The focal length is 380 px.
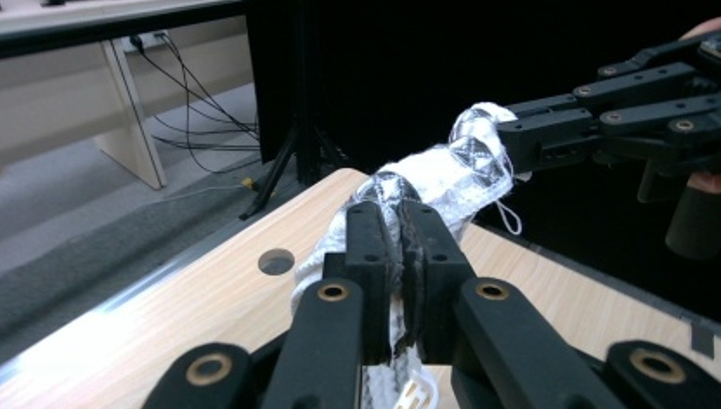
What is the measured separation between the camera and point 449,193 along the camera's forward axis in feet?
0.41

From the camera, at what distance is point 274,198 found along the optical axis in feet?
5.27

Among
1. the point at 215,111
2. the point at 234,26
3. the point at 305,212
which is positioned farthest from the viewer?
the point at 215,111

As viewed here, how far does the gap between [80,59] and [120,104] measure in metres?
0.19

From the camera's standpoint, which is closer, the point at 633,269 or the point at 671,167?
the point at 671,167

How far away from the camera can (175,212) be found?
1.52 metres

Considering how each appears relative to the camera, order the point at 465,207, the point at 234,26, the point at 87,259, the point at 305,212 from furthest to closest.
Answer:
the point at 234,26 > the point at 87,259 > the point at 305,212 > the point at 465,207

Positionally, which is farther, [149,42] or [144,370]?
[149,42]

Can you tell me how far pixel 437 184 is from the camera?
0.414 ft

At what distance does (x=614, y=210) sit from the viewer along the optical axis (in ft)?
3.42

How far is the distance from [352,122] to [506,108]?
4.385 feet

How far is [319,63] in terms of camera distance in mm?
1394

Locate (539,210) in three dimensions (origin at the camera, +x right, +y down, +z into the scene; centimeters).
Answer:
(55.9, 1.9, 117.0)

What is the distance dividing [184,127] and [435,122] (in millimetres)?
1416

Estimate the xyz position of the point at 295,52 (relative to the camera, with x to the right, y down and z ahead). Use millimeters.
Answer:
(-228, -531, 1314)

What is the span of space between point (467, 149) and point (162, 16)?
1.07m

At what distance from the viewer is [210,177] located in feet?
5.60

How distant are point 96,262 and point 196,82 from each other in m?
0.78

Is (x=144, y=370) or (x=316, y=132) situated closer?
(x=144, y=370)

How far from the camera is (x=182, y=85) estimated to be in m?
1.50

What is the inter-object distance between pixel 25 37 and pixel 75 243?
32.41 inches

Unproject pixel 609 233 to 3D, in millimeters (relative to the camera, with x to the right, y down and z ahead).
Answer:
(720, 83, 1085)

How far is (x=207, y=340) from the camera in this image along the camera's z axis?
41.4cm
